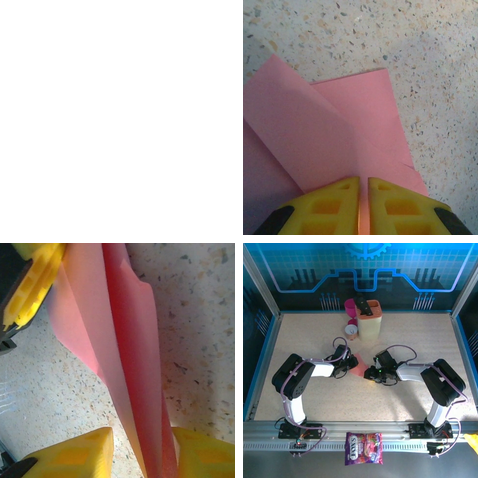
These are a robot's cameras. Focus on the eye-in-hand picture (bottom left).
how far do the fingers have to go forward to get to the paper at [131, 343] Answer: 0.7 inches
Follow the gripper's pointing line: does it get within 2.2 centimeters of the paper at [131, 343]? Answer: no
